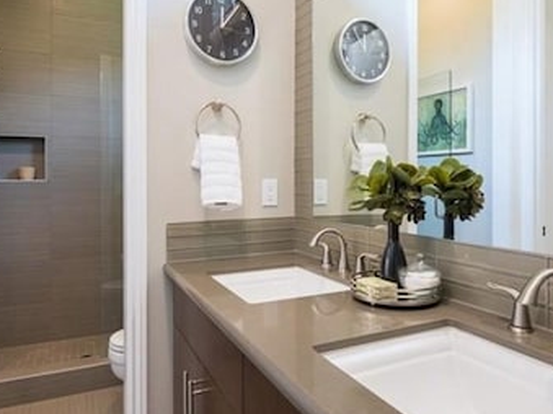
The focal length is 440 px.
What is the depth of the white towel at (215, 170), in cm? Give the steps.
Opposite edges: (215, 133), (219, 207)
Actual size ~ 28.3 cm
Apparent size = sqrt((219 - 215)**2 + (207 - 133)**2) = 74 px
Distance = focal length * actual size / apparent size = 440 * 28.3 / 74 = 168.3 cm
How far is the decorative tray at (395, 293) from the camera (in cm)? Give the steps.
Opposite edges: (351, 285), (441, 299)
Actual size ~ 22.7 cm
Apparent size = sqrt((441 - 351)**2 + (299 - 285)**2) = 91 px
Distance = focal length * actual size / apparent size = 440 * 22.7 / 91 = 109.8 cm
